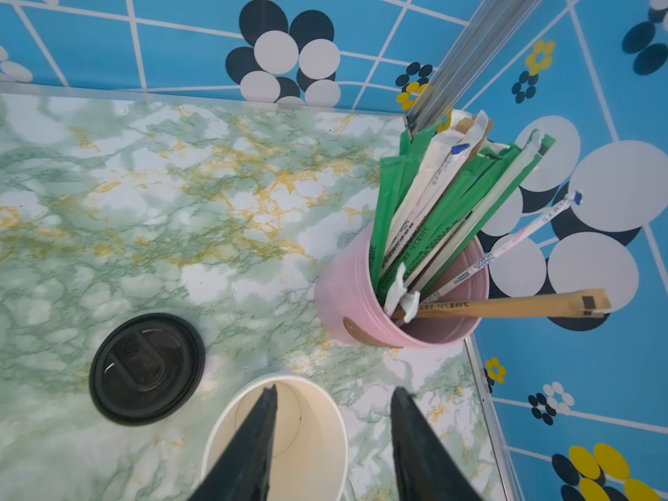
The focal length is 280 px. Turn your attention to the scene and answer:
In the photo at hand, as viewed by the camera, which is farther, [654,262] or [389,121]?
[389,121]

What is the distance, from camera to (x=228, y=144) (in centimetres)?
35.3

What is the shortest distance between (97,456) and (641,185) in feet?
1.698

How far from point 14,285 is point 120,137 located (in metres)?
0.170

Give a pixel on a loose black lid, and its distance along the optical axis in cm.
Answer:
(146, 368), 24.4 cm

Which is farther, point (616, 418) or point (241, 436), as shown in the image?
point (616, 418)

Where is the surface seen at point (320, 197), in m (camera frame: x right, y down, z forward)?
(-0.018, -0.067, 0.369)

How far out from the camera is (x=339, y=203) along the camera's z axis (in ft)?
1.230

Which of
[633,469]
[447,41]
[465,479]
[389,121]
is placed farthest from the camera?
[389,121]

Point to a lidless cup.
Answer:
(309, 433)

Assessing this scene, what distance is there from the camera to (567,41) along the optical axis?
0.282m

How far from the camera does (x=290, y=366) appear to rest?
30.2 cm

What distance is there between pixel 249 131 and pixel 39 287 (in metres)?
0.266

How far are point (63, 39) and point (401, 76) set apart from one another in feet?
1.341

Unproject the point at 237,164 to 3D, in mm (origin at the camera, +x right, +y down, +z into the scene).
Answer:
(-121, -102, 349)

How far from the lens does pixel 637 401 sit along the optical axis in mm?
259

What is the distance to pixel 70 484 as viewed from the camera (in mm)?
233

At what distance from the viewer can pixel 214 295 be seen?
300mm

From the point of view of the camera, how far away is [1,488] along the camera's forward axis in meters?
0.222
